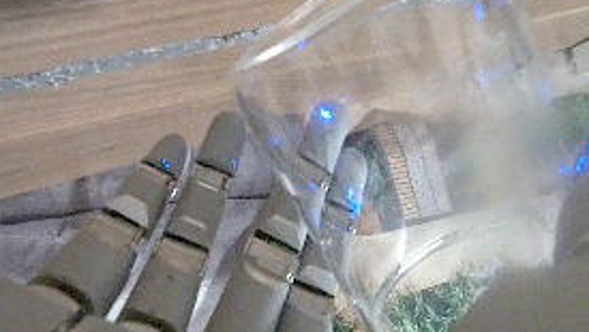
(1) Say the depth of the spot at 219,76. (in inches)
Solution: approx. 13.1 inches
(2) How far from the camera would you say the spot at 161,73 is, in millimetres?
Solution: approx. 290 millimetres
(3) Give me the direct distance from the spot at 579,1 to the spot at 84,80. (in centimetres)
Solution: approx. 47.1 centimetres
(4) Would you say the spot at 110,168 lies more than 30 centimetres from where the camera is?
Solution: yes
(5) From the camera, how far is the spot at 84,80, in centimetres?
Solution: approx. 25.9 centimetres
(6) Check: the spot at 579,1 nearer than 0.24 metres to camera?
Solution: no
